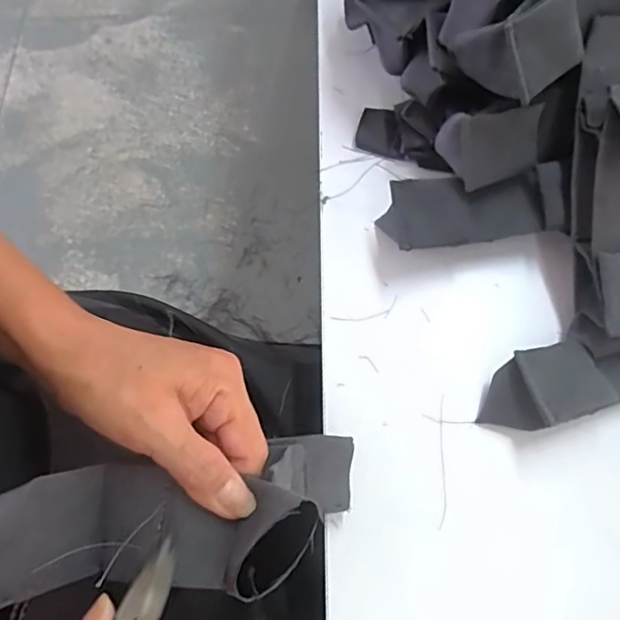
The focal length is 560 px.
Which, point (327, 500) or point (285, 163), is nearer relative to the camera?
point (327, 500)

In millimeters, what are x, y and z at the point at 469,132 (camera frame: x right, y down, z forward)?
(98, -108, 339)

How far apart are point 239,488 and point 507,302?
229 millimetres

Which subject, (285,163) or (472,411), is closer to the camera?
(472,411)

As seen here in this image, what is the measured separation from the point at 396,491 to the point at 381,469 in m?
0.015

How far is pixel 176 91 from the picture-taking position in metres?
1.543

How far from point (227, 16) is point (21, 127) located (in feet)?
2.321

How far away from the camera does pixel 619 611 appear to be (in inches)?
12.01

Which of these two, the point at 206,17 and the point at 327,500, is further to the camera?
the point at 206,17

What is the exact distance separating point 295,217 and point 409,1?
3.012ft

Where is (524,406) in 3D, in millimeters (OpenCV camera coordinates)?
(128, 57, 331)

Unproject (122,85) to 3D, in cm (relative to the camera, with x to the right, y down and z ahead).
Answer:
(-51.8, -62.7, 159.0)

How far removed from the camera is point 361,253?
396mm

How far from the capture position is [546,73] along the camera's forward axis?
1.040 feet

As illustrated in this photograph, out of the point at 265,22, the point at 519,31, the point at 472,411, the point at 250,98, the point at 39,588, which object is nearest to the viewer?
the point at 39,588

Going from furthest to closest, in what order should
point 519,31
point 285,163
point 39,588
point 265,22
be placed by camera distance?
point 265,22
point 285,163
point 519,31
point 39,588

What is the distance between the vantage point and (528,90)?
323mm

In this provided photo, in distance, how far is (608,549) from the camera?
0.317 m

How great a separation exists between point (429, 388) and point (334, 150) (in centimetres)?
19.6

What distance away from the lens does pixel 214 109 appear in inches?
59.12

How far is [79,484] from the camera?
23.2 cm

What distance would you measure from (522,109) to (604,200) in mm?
74

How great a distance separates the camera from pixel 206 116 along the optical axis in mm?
1493
